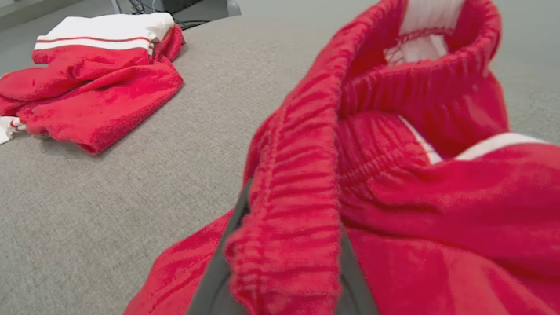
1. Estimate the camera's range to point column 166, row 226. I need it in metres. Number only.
0.21
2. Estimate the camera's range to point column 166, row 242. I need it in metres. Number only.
0.21
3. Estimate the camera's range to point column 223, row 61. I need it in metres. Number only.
0.37
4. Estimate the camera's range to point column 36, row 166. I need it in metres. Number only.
0.29
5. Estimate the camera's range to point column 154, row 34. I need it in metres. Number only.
0.37
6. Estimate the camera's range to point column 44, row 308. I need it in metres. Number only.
0.19
